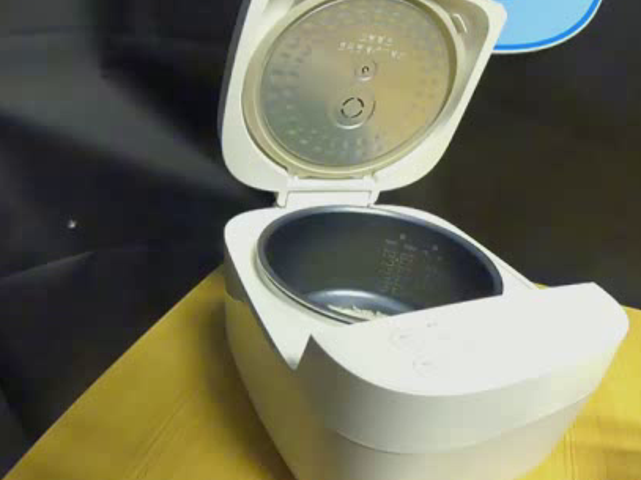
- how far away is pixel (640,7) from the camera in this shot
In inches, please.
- 15.9 inches.
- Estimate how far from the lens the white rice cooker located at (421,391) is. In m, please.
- It's 0.216 meters away.
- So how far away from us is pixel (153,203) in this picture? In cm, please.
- It's 72.0 centimeters away.
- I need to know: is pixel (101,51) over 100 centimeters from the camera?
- no
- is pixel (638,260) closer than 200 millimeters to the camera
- no
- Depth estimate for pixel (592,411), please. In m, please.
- Close to 0.442 meters.
